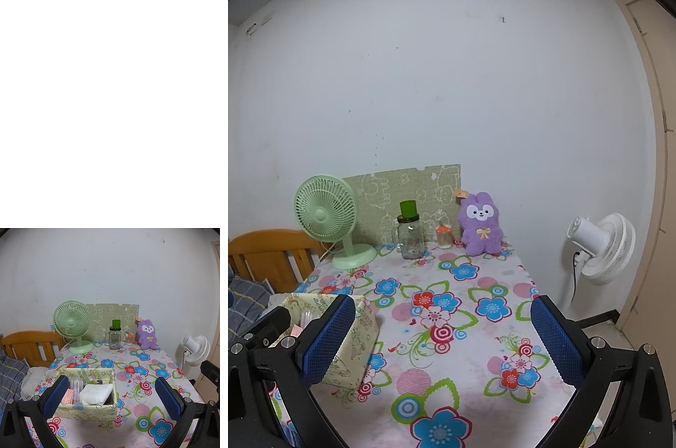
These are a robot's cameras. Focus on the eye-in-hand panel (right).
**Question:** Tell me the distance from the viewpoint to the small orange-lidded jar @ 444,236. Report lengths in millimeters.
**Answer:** 724 mm.

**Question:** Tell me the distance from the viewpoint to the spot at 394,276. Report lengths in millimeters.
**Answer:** 590 mm.

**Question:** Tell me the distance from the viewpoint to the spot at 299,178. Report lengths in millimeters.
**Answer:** 703 mm.

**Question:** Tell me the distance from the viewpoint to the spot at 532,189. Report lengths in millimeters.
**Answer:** 765 mm.

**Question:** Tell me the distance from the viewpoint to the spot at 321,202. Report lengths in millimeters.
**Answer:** 520 mm.

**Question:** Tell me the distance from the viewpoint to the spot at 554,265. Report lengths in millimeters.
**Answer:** 878 mm.

